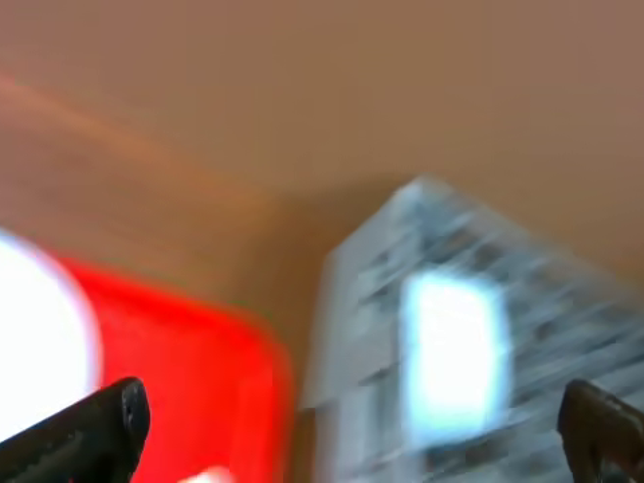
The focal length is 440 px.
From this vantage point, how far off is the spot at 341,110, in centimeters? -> 32.8cm from the camera.
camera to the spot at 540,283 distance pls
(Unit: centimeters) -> Roughly 40.8cm from the viewpoint.
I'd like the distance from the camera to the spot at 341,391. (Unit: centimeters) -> About 29.6cm.
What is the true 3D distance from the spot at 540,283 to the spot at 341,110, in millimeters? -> Just about 255mm.
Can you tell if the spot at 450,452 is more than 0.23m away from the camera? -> yes
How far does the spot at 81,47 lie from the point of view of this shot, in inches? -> It's roughly 12.7in from the lens.
